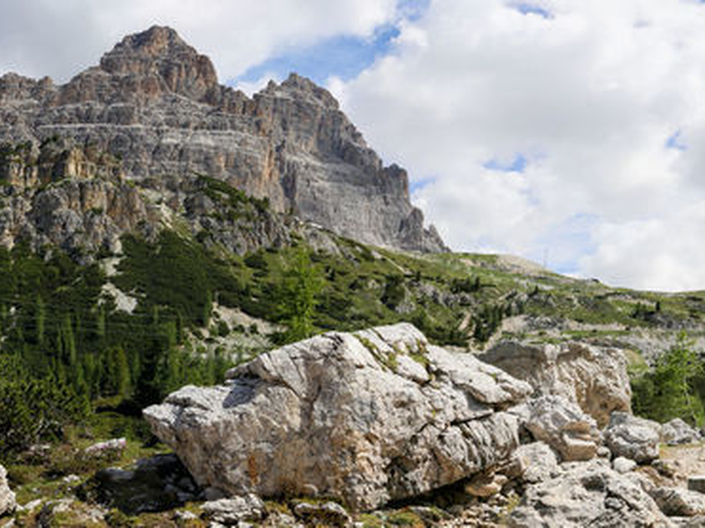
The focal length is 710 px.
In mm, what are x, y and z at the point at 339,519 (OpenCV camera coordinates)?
(-300, 5980, 16671)

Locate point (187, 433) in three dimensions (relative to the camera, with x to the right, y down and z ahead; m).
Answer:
(-4.25, 4.40, 18.46)

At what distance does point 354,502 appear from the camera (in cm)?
1737

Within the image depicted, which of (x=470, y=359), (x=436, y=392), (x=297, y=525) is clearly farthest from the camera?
(x=470, y=359)

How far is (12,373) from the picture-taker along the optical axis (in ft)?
118

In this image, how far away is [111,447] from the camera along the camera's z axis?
26.7m

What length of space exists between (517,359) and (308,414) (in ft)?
53.9

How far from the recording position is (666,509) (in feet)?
55.0

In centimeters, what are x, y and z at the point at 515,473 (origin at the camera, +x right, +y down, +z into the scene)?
(454, 584, 1975)

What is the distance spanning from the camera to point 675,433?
30933 millimetres

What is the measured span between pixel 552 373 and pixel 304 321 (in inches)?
721

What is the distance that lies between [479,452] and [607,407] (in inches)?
707

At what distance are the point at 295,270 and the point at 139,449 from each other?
762 inches

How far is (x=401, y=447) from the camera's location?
713 inches

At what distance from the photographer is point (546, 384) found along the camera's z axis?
31.7m

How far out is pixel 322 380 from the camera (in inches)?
735

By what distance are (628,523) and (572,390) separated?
57.6 ft

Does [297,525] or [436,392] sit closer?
[297,525]

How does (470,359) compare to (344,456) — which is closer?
(344,456)

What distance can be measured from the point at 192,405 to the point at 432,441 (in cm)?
642

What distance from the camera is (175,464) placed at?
2072cm

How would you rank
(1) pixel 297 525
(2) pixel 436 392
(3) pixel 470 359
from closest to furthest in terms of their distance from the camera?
(1) pixel 297 525
(2) pixel 436 392
(3) pixel 470 359

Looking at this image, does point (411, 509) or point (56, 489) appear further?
point (56, 489)
